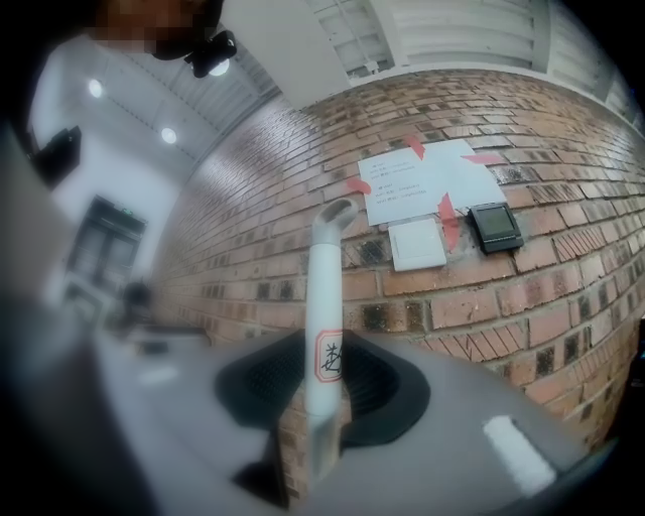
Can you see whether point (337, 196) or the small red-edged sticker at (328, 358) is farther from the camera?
point (337, 196)
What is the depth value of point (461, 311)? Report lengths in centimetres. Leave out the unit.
18.0
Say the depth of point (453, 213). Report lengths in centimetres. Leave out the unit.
22.7
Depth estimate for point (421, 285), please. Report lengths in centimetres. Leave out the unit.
22.1
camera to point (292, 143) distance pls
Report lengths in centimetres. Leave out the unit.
60.2
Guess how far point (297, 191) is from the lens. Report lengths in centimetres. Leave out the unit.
44.5
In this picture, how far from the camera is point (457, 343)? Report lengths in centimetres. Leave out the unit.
16.8
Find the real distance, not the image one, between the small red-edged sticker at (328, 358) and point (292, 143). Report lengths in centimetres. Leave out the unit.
79.3
